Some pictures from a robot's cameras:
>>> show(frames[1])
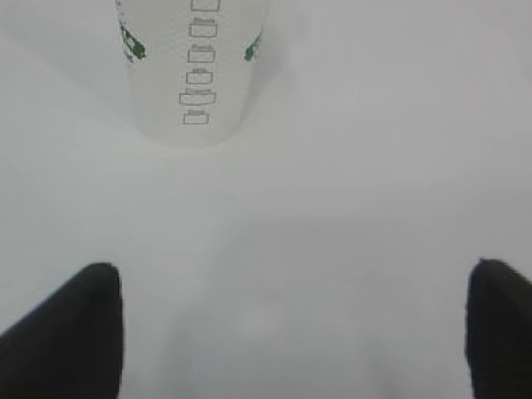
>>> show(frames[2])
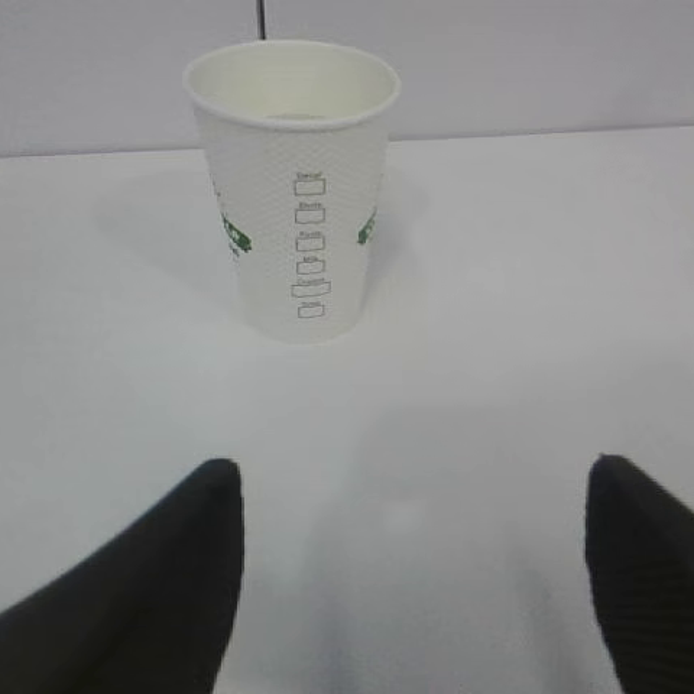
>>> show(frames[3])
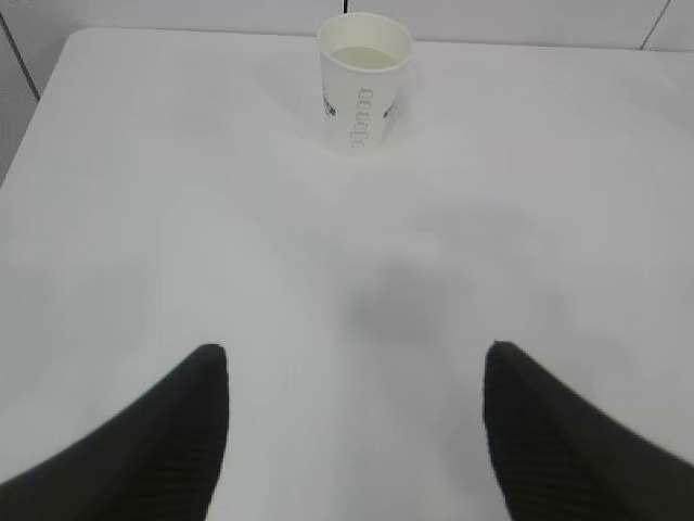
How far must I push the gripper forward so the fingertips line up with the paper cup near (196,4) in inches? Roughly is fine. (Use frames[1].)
Around 7 inches to go.
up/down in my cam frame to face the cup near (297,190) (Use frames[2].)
Move the hand up.
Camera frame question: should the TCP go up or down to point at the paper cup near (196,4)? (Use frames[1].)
It's up.
